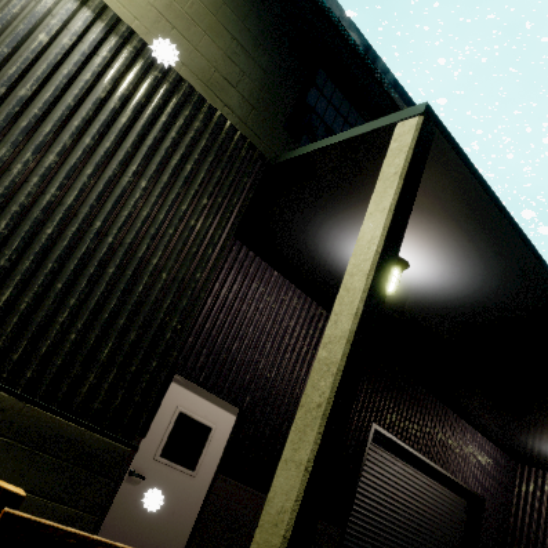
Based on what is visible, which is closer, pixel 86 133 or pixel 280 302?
pixel 86 133

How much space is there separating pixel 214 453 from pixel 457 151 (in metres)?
5.59

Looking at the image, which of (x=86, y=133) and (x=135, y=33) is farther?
(x=135, y=33)

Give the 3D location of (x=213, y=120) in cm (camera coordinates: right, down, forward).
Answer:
(-69, -173, 479)

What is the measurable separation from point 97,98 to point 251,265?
4.27 metres

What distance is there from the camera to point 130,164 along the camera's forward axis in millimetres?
4098

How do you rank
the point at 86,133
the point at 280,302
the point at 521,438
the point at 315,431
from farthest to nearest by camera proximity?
the point at 521,438 > the point at 280,302 > the point at 86,133 > the point at 315,431

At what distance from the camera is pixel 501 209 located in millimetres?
4675

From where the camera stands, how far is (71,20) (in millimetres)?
3719

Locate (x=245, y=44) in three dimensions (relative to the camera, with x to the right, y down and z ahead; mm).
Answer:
(-361, -2782, 5138)

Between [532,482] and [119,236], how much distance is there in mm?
13782

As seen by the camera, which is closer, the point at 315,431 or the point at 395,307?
the point at 315,431

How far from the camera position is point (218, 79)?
15.9ft

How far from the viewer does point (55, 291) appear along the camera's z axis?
142 inches

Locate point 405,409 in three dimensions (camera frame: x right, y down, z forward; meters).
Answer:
(2.78, 2.90, 10.47)

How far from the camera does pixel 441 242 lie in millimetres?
5457

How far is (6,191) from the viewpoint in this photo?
3343 mm

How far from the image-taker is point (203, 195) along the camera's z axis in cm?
467

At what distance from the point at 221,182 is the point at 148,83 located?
1.30 metres

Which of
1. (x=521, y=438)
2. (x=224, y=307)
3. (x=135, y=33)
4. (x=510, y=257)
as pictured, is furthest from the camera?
(x=521, y=438)

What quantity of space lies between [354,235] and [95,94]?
364cm

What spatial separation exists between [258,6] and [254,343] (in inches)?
201

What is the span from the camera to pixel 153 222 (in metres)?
4.26
